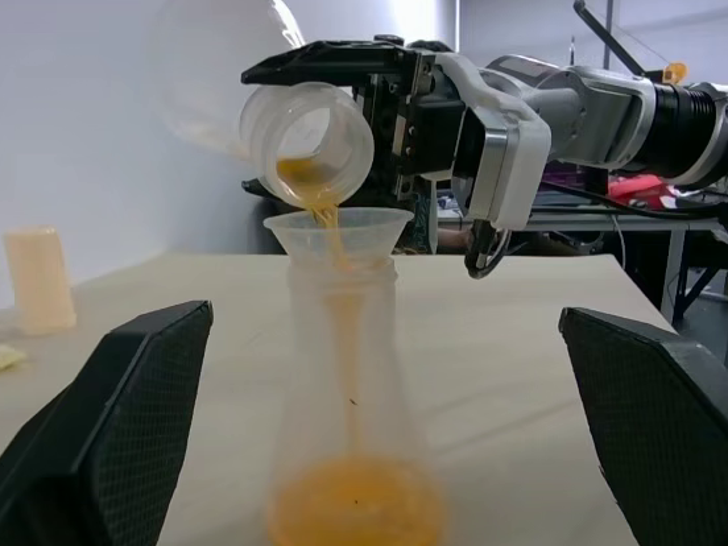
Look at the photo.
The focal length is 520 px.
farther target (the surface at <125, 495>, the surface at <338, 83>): The surface at <338, 83>.
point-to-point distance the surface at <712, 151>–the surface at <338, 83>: 24 centimetres.
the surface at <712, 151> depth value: 32 centimetres.
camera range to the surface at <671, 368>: 7 centimetres.
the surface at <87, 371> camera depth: 7 centimetres.
